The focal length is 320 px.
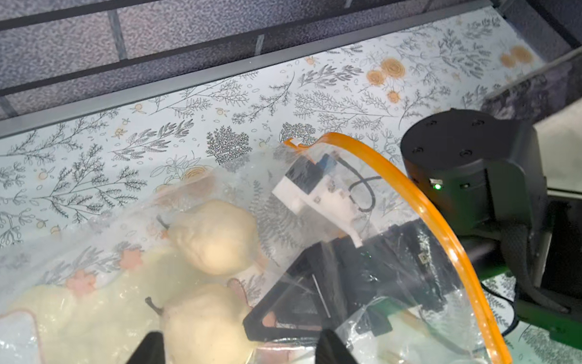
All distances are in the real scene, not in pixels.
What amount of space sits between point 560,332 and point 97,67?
479 millimetres

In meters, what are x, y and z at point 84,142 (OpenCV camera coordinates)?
(-0.252, -0.045, 0.359)

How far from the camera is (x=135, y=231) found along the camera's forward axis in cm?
34.1

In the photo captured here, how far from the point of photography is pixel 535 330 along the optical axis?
0.435 meters

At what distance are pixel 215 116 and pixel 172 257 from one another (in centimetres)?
18.2

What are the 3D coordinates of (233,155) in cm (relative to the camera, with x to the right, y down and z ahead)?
(-7.7, -3.3, 41.1)

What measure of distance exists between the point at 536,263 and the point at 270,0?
0.391m

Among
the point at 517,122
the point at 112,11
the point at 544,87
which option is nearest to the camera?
the point at 517,122

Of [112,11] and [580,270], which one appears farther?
[112,11]

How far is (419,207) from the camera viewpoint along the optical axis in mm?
224

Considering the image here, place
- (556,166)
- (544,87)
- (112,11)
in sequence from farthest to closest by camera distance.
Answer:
(544,87)
(556,166)
(112,11)

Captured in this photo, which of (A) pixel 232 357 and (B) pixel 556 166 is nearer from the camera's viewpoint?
(A) pixel 232 357

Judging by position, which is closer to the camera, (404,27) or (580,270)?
(580,270)

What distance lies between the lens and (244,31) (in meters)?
0.458

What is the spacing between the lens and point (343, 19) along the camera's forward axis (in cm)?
55.6

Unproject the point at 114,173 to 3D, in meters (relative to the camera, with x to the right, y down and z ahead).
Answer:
(-0.210, -0.009, 0.357)

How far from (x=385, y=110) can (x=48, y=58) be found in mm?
453

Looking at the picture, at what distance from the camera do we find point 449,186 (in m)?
0.221

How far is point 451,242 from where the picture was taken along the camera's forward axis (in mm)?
220

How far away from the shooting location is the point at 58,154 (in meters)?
0.344

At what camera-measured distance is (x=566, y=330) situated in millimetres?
223

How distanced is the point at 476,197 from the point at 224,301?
0.668ft

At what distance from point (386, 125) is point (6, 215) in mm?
492
